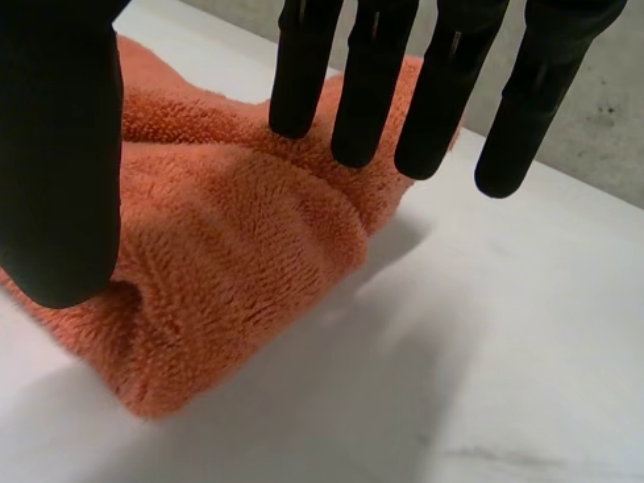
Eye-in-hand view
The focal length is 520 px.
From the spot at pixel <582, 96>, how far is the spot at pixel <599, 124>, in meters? 0.035 m.
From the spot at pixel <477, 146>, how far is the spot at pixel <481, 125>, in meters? 0.057 m.
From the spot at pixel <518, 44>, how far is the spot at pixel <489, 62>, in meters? 0.034 m.
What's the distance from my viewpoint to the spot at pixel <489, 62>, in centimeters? 60.2 cm.
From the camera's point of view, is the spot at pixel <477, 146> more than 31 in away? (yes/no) No.
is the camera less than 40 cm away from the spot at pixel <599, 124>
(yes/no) No.
